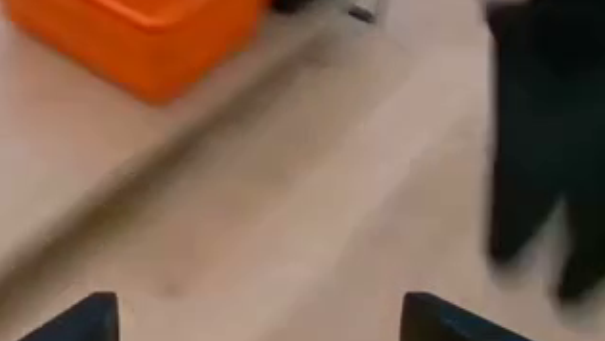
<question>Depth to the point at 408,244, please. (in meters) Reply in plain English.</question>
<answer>Approximately 0.356 m.</answer>
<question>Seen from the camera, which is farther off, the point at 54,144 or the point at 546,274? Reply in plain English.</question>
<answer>The farther one is the point at 546,274.</answer>
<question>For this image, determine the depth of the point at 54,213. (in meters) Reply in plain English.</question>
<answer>The camera is 0.276 m from the point at 54,213.</answer>
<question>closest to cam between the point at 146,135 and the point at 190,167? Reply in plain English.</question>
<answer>That's the point at 146,135.</answer>
